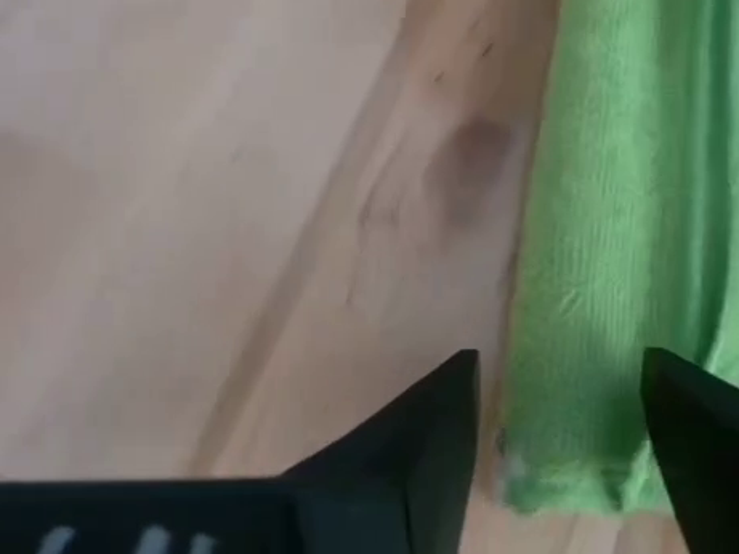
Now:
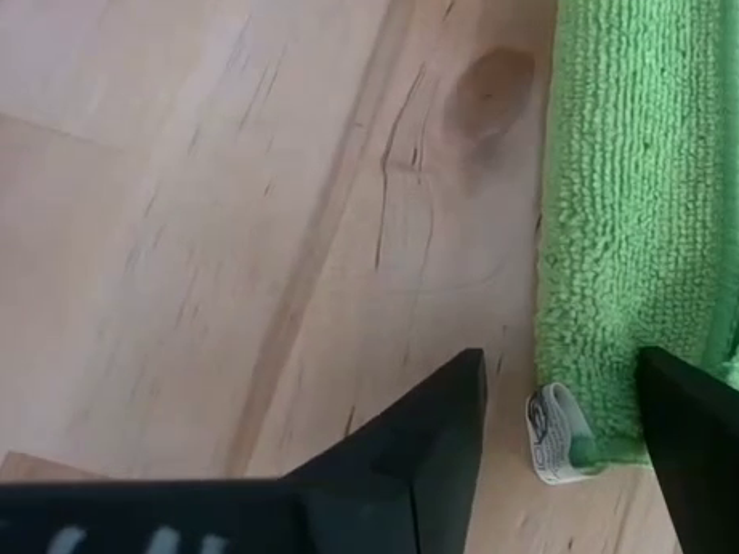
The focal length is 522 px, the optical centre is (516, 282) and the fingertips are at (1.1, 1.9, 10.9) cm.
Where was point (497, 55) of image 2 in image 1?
[478, 126]
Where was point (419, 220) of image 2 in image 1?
[393, 266]
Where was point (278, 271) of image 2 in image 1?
[257, 297]
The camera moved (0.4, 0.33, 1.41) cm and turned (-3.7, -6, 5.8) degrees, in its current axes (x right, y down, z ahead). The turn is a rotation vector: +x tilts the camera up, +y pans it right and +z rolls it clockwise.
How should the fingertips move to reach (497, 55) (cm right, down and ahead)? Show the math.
In image 1: (478, 126)
Lens distortion: small
With the camera's turn undone = (478, 126) rotated by (3.7, 6, -5.8) degrees = (515, 91)
Disparity in y = 91 − 55 = 36 px
Pixels from centre = 91 − 282 = -191 px
Depth = (focal length × move down − pixels from centre × move ahead) / disparity = (522 × 0.33 − (-191) × 1.41) / 36 = (172.26 − (-269.31)) / 36 = 441.57 / 36 = 12.3 cm
Right of the camera = (x − centre x) × depth / focal length = (497 − 516) × 12.3 / 522 = -0.4 cm
Down from the camera = (y − centre y) × depth / focal length = (55 − 282) × 12.3 / 522 = -5.3 cm
Offset = (right, down, depth) − fingertips = (-0.4, -5.3, 12.3) − (1.1, 1.9, 10.9) = (-1.5, -7.2, 1.4) cm
Would the fingertips close on that exact spot? no
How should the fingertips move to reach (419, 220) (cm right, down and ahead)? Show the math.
In image 1: (393, 266)
Lens distortion: small
With the camera's turn undone = (393, 266) rotated by (3.7, 6, -5.8) degrees = (446, 242)
Disparity in x = 446 − 419 = 27 px
Pixels from centre = 446 − 516 = -70 px
Depth = (focal length × move right − pixels from centre × move ahead) / disparity = (522 × 0.4 − (-70) × 1.41) / 27 = (208.8 − (-98.7)) / 27 = 307.5 / 27 = 11.4 cm
Right of the camera = (x − centre x) × depth / focal length = (419 − 516) × 11.4 / 522 = -2.1 cm
Down from the camera = (y − centre y) × depth / focal length = (220 − 282) × 11.4 / 522 = -1.4 cm
Offset = (right, down, depth) − fingertips = (-2.1, -1.4, 11.4) − (1.1, 1.9, 10.9) = (-3.2, -3.3, 0.5) cm
Would the fingertips close on that exact spot? no
